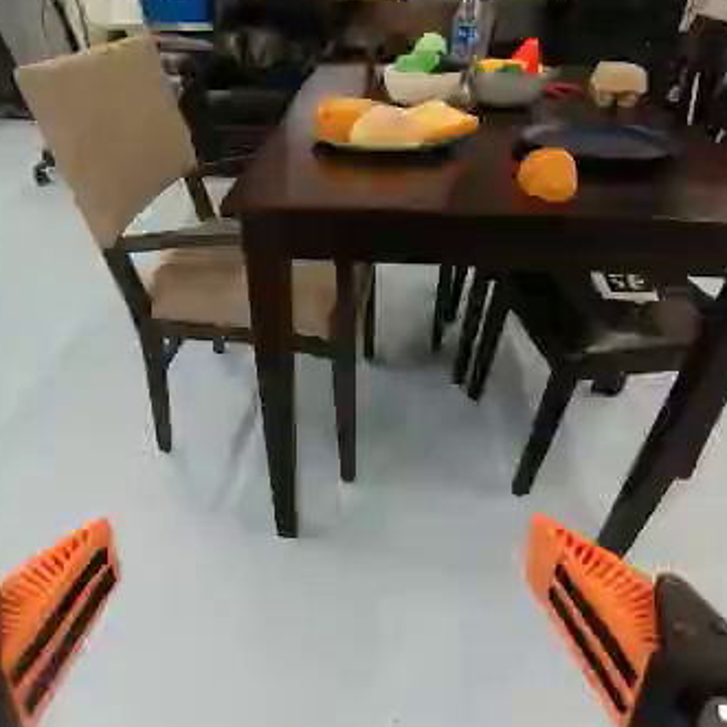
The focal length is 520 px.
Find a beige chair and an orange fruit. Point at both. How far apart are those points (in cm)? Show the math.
Beige chair: at (108, 139), depth ≈ 90.7 cm
Orange fruit: at (547, 172), depth ≈ 66.5 cm
Gap across the image ≈ 68.4 cm
Depth gap = 90.7 − 66.5 = 24.2 cm
Straight-line distance = √(gap across the image² + depth gap²) = √(68.4² + 24.2²) = 72.6 cm
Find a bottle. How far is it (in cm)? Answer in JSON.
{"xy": [464, 29], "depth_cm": 104.3}
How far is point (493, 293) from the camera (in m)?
1.298
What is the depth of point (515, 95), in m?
1.042
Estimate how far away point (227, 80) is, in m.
2.989
